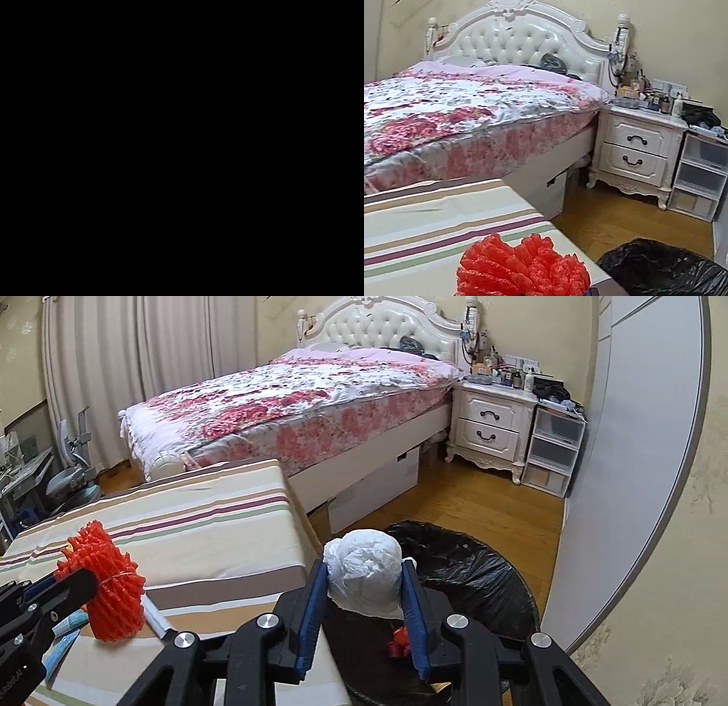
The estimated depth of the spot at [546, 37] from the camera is 7.5 ft.
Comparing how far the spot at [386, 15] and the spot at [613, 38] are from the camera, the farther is the spot at [386, 15].
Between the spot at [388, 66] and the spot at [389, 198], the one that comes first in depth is the spot at [389, 198].
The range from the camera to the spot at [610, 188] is 6.7 ft.
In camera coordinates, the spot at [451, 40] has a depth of 8.8 ft.
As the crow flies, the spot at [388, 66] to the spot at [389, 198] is 10.5 ft.
